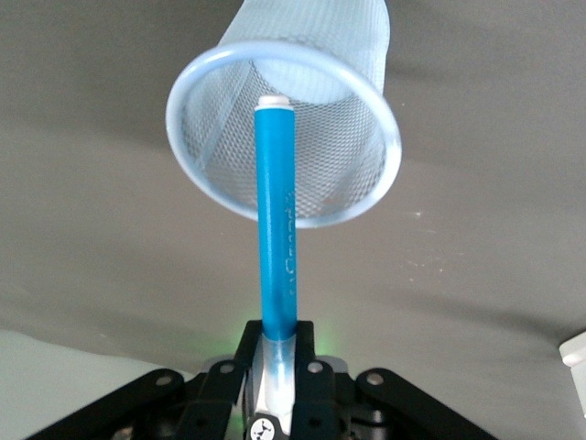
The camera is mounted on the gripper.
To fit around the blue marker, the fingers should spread 14 millimetres.
